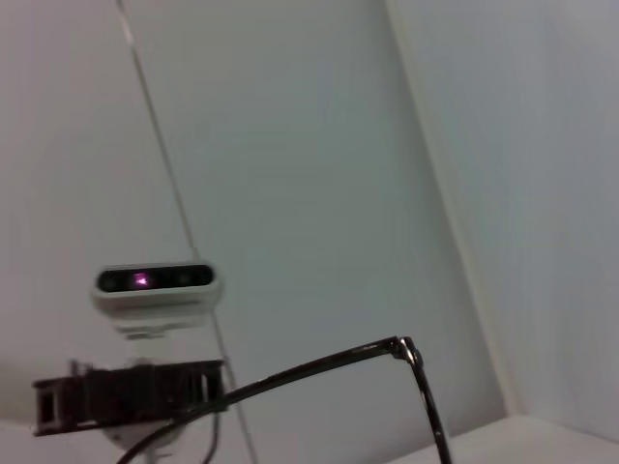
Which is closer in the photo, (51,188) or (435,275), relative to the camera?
(51,188)

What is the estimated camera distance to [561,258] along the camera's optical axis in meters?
0.650

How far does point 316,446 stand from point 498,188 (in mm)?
406

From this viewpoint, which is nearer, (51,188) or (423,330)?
(51,188)

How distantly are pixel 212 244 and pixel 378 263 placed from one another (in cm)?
23.0

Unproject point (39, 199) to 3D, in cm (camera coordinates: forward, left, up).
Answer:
(69.2, 32.4, 4.0)

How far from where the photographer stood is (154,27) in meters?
0.733

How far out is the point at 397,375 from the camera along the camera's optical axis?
0.811 meters

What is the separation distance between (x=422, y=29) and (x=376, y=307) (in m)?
0.376

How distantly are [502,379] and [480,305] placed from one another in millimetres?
110

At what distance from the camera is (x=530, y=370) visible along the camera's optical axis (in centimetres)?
78.4

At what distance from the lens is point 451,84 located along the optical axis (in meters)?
0.750

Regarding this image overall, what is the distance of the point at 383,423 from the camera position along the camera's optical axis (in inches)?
31.62

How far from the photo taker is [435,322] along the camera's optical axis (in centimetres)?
83.1

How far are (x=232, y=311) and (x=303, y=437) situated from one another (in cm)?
19.1

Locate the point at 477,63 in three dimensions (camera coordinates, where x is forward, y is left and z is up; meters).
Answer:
(0.689, -0.188, 0.199)

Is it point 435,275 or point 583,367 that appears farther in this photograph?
point 435,275

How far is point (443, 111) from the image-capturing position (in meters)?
0.785

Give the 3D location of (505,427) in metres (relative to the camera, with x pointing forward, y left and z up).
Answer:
(0.814, -0.261, -0.267)

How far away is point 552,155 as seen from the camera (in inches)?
24.12

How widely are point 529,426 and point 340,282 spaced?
0.318m
